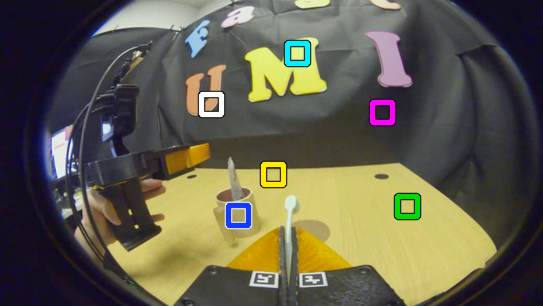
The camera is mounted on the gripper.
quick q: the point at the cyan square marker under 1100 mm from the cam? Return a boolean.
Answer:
true
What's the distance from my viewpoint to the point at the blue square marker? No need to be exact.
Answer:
~271 mm
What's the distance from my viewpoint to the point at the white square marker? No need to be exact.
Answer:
~839 mm
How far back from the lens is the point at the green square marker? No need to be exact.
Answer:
~272 mm
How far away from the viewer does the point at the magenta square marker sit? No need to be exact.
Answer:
~525 mm
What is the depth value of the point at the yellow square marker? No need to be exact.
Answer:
~701 mm
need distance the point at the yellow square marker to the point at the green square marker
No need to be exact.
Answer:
~528 mm
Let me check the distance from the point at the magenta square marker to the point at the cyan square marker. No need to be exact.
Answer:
~473 mm
